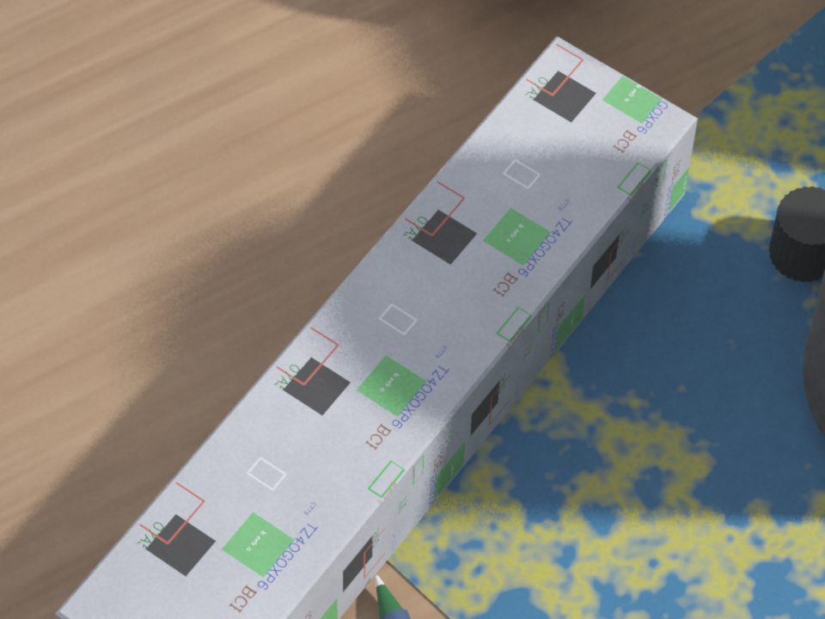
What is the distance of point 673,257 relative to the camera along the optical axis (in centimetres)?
76.7

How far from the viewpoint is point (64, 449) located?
73.7cm

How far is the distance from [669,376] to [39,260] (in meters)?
0.163

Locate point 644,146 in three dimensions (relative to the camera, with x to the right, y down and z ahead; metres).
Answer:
(0.057, -0.040, 0.742)

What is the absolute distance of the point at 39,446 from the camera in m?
0.737

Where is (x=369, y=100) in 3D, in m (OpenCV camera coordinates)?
(-0.011, -0.055, 0.792)

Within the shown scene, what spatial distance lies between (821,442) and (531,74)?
0.117 meters

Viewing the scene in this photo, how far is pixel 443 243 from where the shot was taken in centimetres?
72.6

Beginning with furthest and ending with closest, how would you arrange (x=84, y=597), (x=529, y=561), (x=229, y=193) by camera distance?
(x=229, y=193) > (x=529, y=561) > (x=84, y=597)

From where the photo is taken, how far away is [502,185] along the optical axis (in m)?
0.735

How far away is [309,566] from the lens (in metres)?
0.681

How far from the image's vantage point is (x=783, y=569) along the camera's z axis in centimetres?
72.2

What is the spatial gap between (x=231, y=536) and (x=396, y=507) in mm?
43

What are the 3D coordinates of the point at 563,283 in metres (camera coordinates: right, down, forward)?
(0.036, -0.006, 0.723)

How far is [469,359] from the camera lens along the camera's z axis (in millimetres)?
709

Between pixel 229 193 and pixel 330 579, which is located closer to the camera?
pixel 330 579

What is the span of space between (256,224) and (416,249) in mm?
62

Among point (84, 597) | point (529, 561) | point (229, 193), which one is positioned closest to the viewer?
point (84, 597)

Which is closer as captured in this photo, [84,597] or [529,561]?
[84,597]

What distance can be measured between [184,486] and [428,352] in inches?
2.64

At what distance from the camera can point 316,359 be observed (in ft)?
2.326

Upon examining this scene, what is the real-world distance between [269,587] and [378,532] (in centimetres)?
3.6

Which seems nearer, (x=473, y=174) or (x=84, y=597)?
(x=84, y=597)
